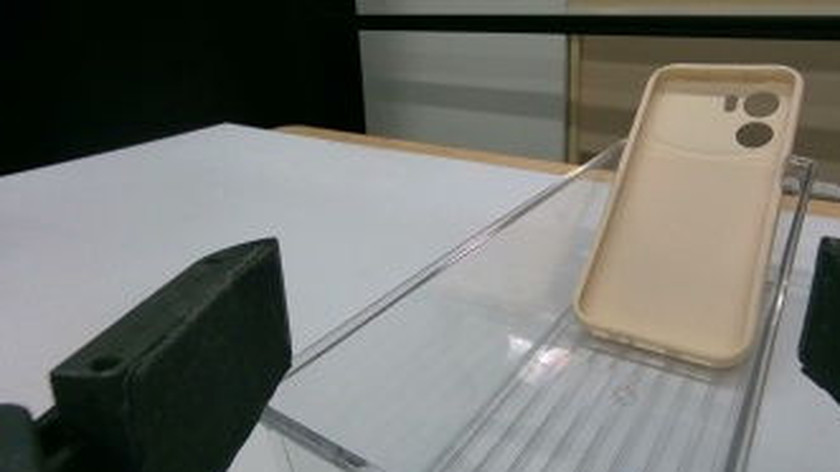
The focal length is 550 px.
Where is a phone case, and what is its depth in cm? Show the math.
Position in the image: (673, 270)
Edge pixels: (617, 180), (774, 224)
Span in the image = sqrt((774 - 617)**2 + (224 - 180)**2) = 163 px
Actual span ~ 7.9 cm
Depth = focal length * actual span / span in the image = 550 * 7.9 / 163 = 26.7 cm
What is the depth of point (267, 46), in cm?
162.1
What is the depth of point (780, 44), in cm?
125.5
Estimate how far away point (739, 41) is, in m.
1.30
